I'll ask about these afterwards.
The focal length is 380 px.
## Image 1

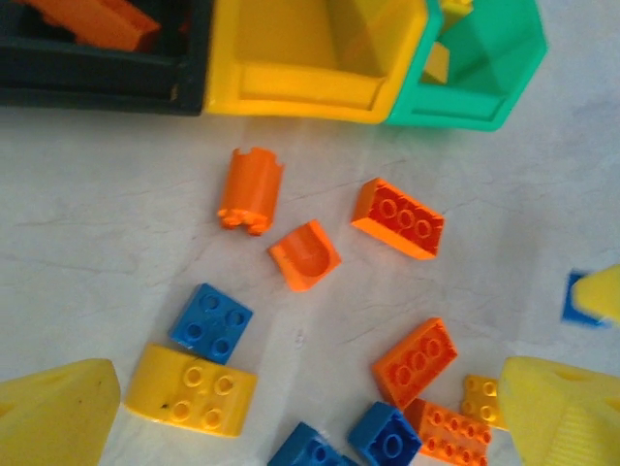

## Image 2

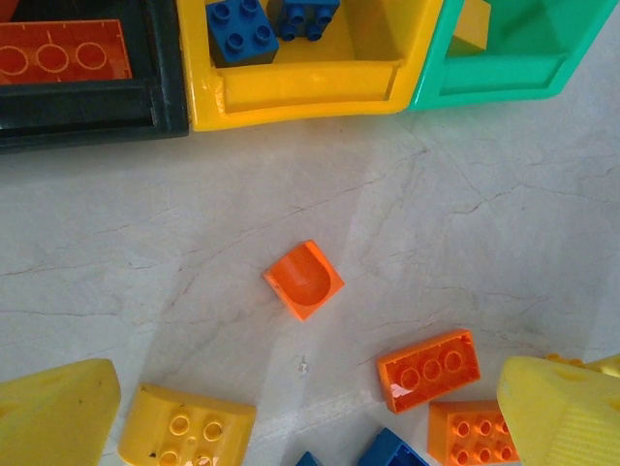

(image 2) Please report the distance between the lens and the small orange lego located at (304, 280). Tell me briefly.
0.208m or so.
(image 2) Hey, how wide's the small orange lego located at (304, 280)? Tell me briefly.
0.033m
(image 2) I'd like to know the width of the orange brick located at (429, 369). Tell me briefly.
It's about 0.034m across.
